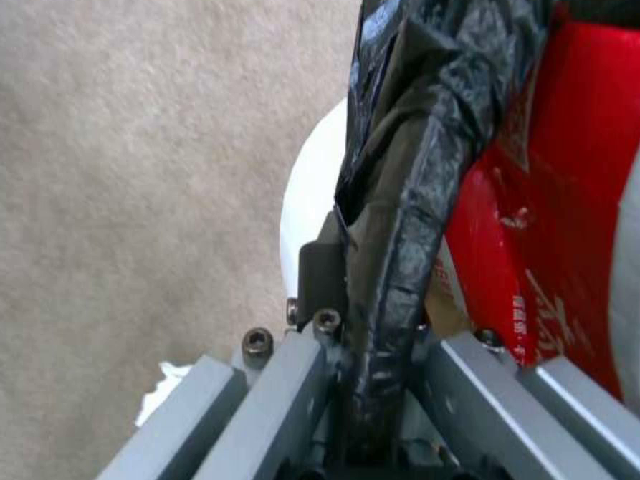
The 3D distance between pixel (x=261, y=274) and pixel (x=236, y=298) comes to 0.042 m.
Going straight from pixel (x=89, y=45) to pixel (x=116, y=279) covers 0.221 m.
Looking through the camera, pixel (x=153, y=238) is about 0.423 m away.
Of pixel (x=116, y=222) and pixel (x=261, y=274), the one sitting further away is pixel (x=261, y=274).
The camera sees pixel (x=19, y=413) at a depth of 0.340 m.
